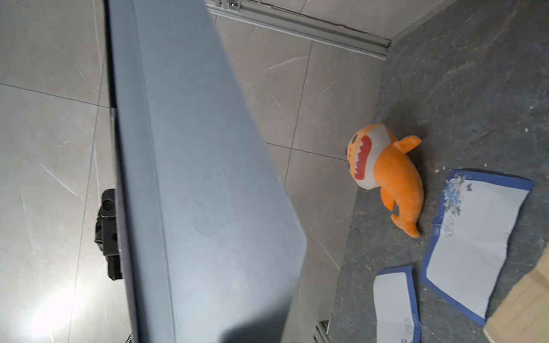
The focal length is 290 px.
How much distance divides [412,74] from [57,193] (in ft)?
2.789

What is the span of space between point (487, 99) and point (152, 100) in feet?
1.568

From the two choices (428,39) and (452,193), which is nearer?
(452,193)

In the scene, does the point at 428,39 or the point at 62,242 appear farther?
the point at 62,242

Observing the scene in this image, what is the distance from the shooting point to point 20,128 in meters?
0.665

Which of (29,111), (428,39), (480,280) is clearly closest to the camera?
(480,280)

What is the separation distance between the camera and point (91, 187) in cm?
69.6

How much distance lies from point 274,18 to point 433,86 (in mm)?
398

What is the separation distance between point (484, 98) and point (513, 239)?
18.6cm

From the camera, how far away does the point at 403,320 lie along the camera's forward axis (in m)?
0.484

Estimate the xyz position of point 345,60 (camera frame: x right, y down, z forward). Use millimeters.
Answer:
(181, -268, 789)

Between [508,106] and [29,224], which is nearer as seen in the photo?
[508,106]

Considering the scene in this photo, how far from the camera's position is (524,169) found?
1.148ft

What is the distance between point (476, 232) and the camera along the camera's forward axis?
38.8cm

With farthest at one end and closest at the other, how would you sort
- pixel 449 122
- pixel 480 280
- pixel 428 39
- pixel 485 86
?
pixel 428 39
pixel 449 122
pixel 485 86
pixel 480 280

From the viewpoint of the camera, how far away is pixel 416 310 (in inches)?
18.07

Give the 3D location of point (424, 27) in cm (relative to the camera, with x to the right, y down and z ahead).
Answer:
(29.2, -26.2, 60.6)

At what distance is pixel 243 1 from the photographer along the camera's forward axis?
0.710 meters

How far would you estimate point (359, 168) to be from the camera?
0.577 m

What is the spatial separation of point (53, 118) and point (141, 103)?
785 mm

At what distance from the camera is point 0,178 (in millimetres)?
663

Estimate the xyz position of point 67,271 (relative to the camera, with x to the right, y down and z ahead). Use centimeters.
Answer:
(-53.1, 23.9, 69.4)

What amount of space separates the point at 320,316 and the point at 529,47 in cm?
71.8
